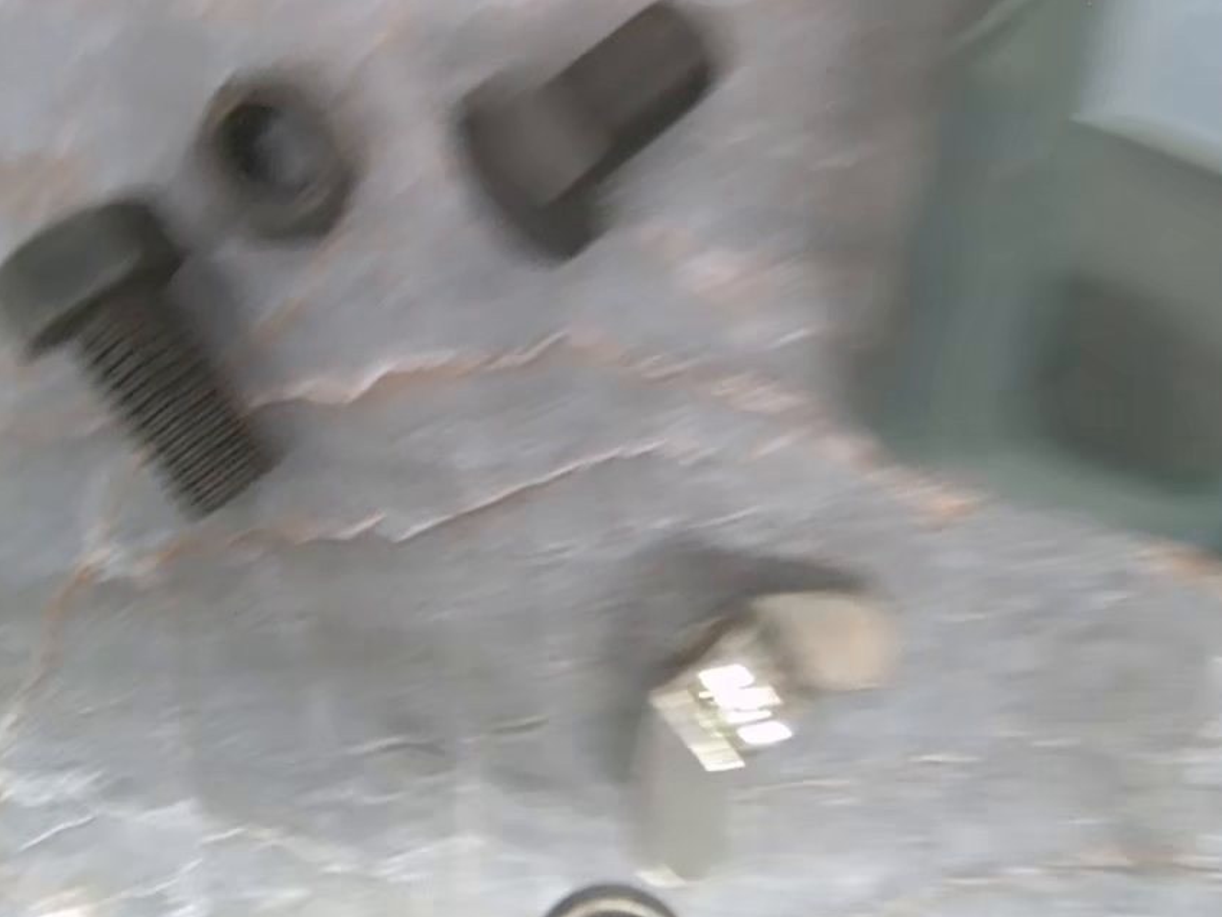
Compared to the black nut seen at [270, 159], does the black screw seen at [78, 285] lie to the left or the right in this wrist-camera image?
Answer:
left
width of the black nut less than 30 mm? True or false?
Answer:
true
